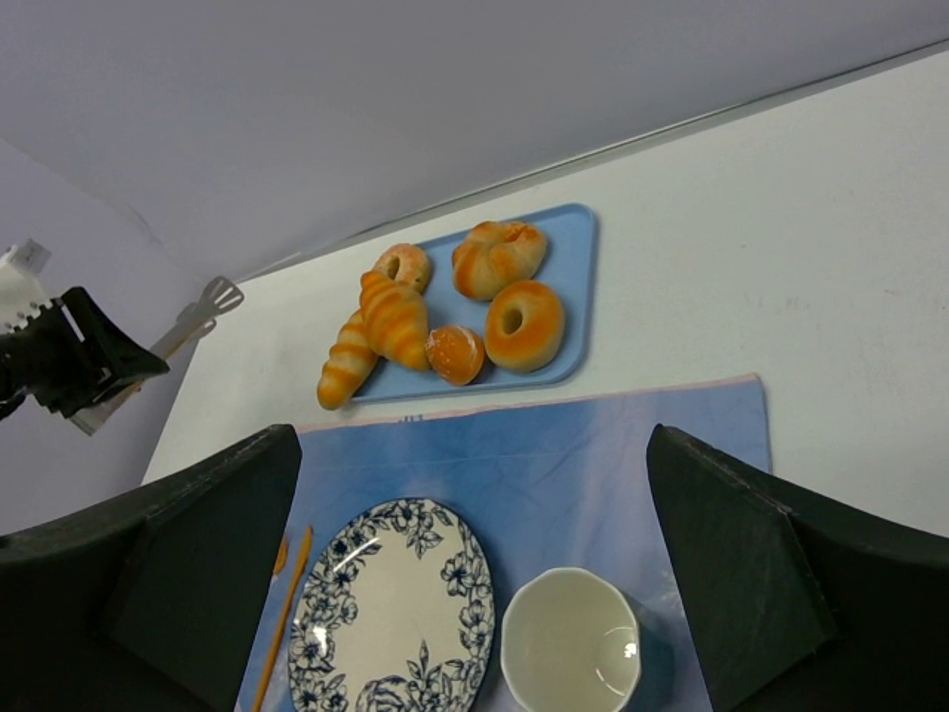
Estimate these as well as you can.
### Robot, how far are your fingertips from the plate at <393, 622>? [centimetres] Format: JSON
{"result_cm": 41.8}

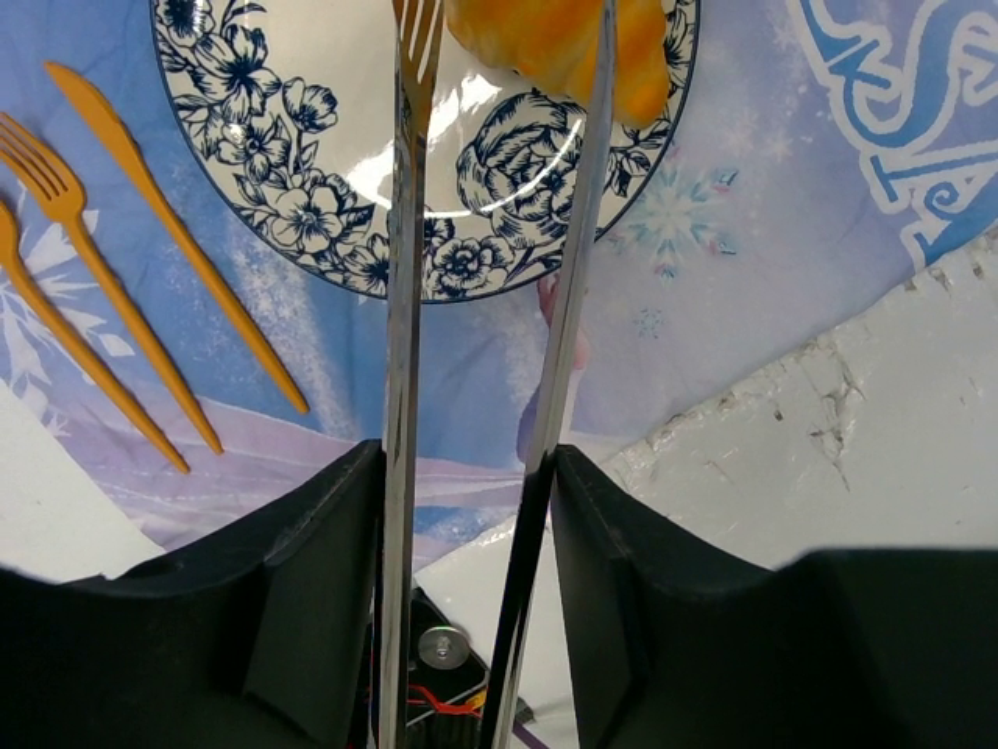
### Robot, how far are your fingertips from the plate at <278, 86>? [centimetres] Format: JSON
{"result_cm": 20.1}

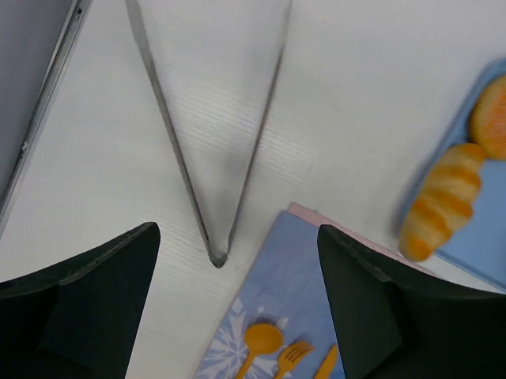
### Robot, how far are your fingertips from the bread at <441, 209>? [centimetres] Format: JSON
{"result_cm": 23.3}

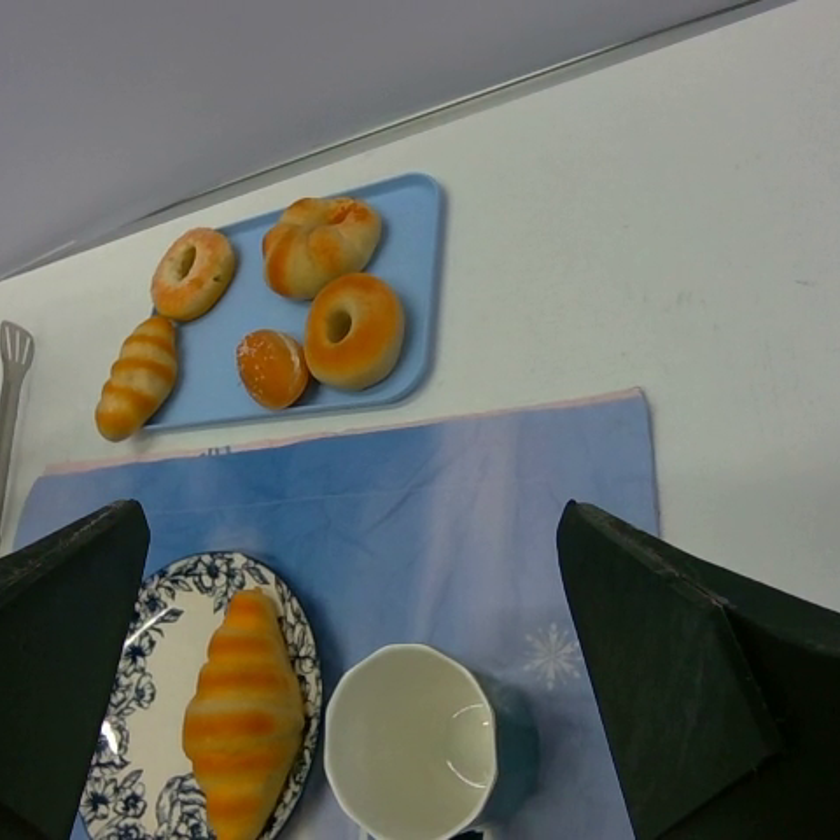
### Robot, how far are your fingertips from the bread at <242, 725>? [centimetres] Format: JSON
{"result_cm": 30.8}

